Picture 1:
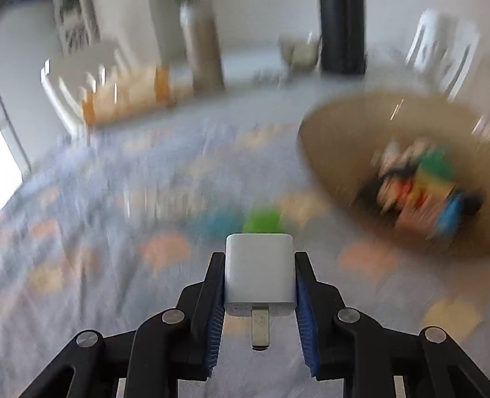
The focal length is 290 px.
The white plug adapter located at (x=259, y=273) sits 10.6 cm from the camera.
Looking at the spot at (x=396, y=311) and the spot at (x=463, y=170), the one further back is the spot at (x=463, y=170).
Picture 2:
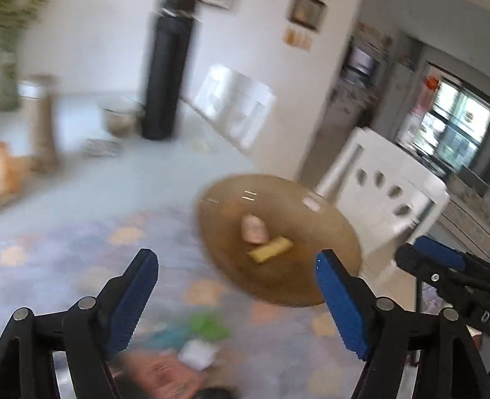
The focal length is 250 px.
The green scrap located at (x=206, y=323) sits 28.0 cm from the camera.
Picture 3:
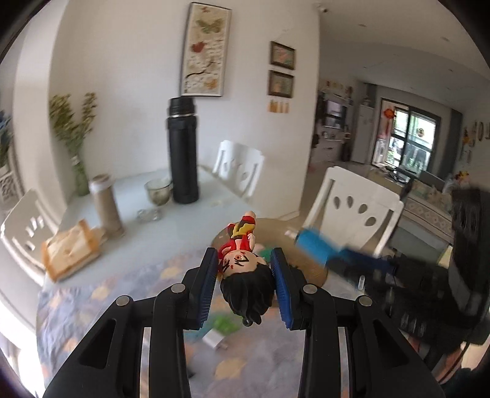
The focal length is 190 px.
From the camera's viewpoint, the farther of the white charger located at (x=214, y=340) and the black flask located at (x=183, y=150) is the black flask.
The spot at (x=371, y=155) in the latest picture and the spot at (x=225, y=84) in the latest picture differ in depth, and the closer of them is the spot at (x=225, y=84) in the latest picture.
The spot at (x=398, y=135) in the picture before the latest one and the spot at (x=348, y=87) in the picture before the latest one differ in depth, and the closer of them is the spot at (x=348, y=87) in the picture before the latest one.
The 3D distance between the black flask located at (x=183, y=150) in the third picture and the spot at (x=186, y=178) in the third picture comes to 10.1 cm.
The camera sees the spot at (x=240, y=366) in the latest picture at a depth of 23.3 cm.
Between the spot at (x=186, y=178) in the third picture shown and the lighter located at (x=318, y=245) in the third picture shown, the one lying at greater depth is the spot at (x=186, y=178) in the third picture shown.
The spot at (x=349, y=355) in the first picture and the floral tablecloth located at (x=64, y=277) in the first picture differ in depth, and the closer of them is the spot at (x=349, y=355) in the first picture.
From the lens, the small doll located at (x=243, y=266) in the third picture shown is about 10.5 cm away.
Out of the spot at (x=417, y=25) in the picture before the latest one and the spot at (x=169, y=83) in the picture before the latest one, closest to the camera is the spot at (x=169, y=83) in the picture before the latest one.
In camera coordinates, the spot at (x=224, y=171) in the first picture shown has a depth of 35.3 cm.
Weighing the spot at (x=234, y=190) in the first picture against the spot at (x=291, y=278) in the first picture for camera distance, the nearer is the spot at (x=291, y=278) in the first picture.
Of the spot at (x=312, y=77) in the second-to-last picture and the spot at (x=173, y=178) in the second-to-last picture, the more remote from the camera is the spot at (x=312, y=77) in the second-to-last picture.
